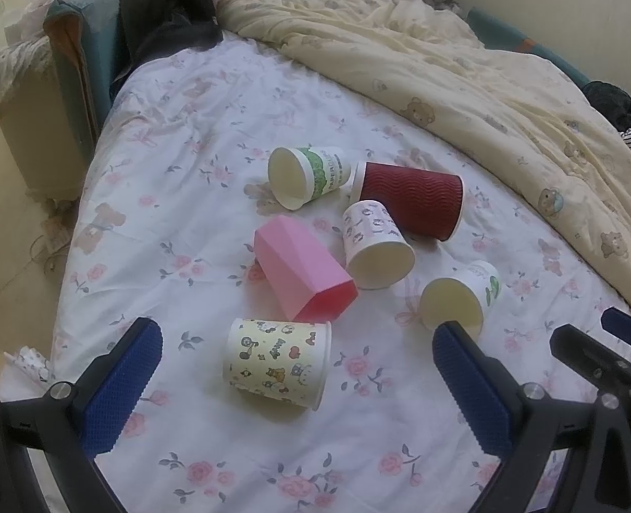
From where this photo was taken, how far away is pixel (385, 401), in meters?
0.258 meters
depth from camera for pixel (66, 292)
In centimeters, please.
23.3 centimeters
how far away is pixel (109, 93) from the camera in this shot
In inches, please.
16.3 inches
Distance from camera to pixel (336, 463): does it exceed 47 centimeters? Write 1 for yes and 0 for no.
0
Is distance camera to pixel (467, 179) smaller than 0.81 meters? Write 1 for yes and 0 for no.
1
